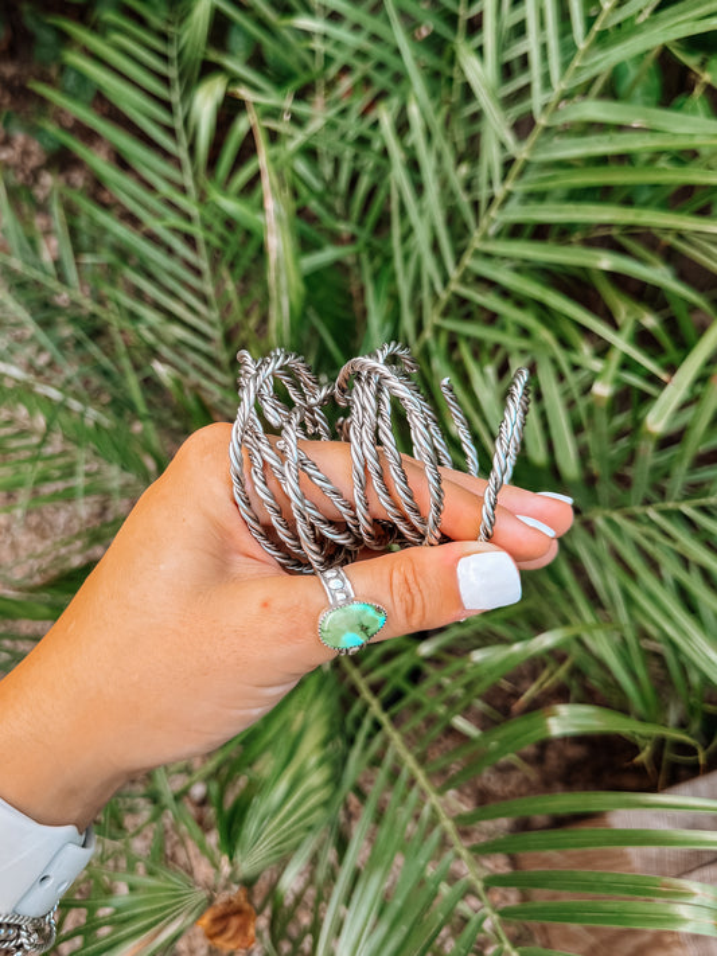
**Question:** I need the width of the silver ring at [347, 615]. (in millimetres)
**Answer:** 18 mm

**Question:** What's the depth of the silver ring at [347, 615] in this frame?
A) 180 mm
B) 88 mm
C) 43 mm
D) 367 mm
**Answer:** A

